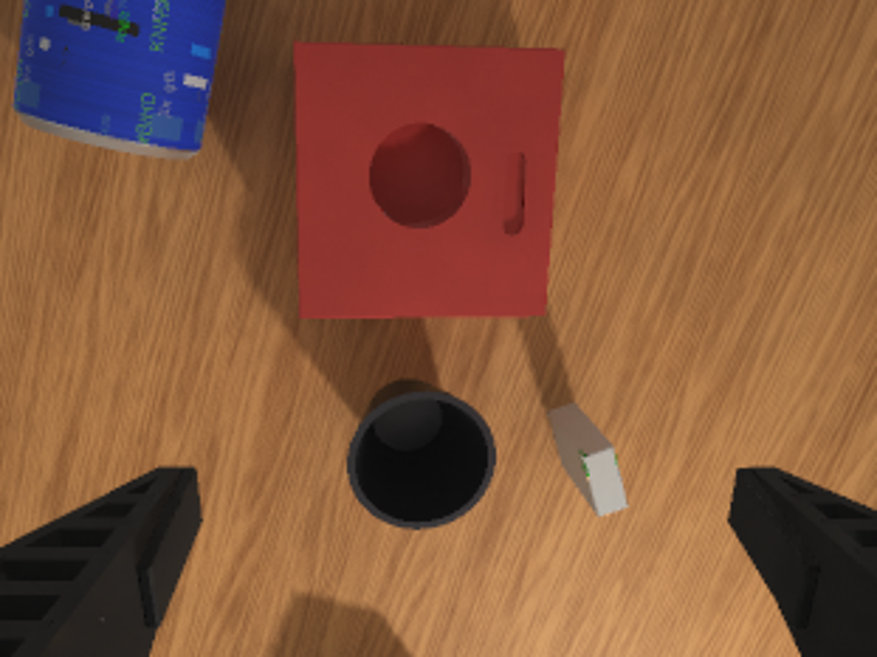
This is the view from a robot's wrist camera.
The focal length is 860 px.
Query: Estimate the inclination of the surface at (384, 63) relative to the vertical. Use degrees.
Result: 90°
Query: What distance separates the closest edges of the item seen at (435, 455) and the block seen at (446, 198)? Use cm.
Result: 4 centimetres
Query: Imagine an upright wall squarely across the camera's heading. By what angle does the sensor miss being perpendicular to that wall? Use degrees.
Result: 18°
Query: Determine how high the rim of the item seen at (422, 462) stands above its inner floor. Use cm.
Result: 6 centimetres
